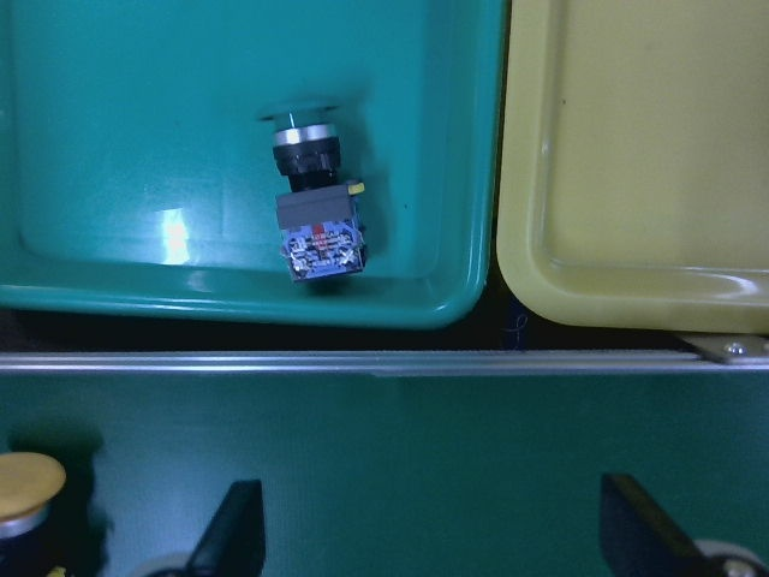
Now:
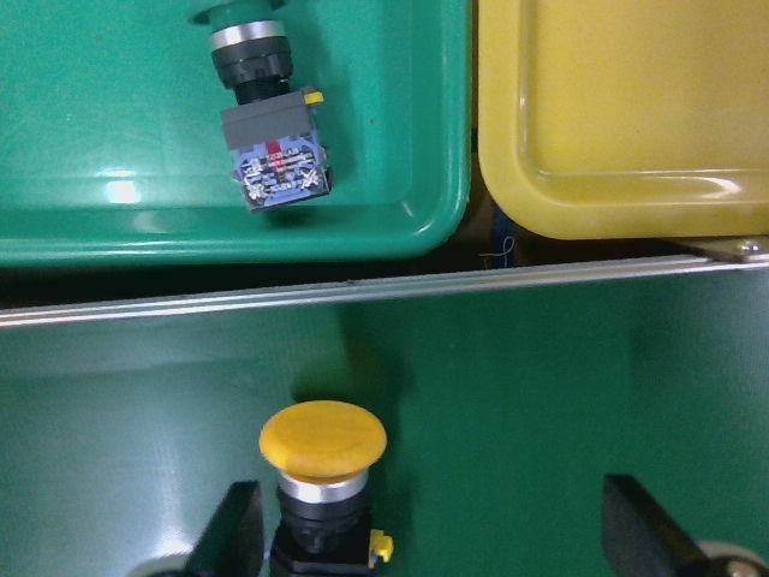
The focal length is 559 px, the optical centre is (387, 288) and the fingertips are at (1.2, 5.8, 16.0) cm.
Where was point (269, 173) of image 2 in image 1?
[312, 251]
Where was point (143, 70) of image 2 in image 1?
[212, 152]
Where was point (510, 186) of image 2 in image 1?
[522, 275]
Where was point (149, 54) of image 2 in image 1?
[219, 140]
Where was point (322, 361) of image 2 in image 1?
[344, 425]
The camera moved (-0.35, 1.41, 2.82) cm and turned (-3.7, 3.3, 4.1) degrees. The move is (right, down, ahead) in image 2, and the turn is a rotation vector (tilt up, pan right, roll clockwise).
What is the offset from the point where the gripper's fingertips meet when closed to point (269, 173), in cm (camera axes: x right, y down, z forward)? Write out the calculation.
Same point in image 1: (312, 251)
Lens distortion: small
Corrected for the turn = (312, 251) rotated by (3.7, -3.3, -4.1) degrees = (275, 221)
Parallax in y = 221 - 173 = 48 px
Pixels from centre = 221 - 288 = -67 px
Depth = (focal length * move down - pixels from centre * move ahead) / parallax = (559 * 1.41 - (-67) * 2.82) / 48 = (788.19 - (-188.94)) / 48 = 977.13 / 48 = 20.4 cm
Right of the camera = (x - centre x) * depth / focal length = (269 - 387) * 20.4 / 559 = -4.3 cm
Down from the camera = (y - centre y) * depth / focal length = (173 - 288) * 20.4 / 559 = -4.2 cm
Offset = (right, down, depth) - fingertips = (-4.3, -4.2, 20.4) - (1.2, 5.8, 16.0) = (-5.5, -10.0, 4.4) cm
If I closed now, would that point be between the fingertips? no
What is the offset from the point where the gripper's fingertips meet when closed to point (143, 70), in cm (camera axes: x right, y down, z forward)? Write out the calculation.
Same point in image 1: (212, 152)
Lens distortion: small
Corrected for the turn = (212, 152) rotated by (3.7, -3.3, -4.1) degrees = (161, 125)
Parallax in y = 125 - 70 = 55 px
Pixels from centre = 125 - 288 = -163 px
Depth = (focal length * move down - pixels from centre * move ahead) / parallax = (559 * 1.41 - (-163) * 2.82) / 55 = (788.19 - (-459.66)) / 55 = 1247.85 / 55 = 22.7 cm
Right of the camera = (x - centre x) * depth / focal length = (143 - 387) * 22.7 / 559 = -9.9 cm
Down from the camera = (y - centre y) * depth / focal length = (70 - 288) * 22.7 / 559 = -8.9 cm
Offset = (right, down, depth) - fingertips = (-9.9, -8.9, 22.7) - (1.2, 5.8, 16.0) = (-11.1, -14.7, 6.7) cm
If I closed now, would that point be between the fingertips? no
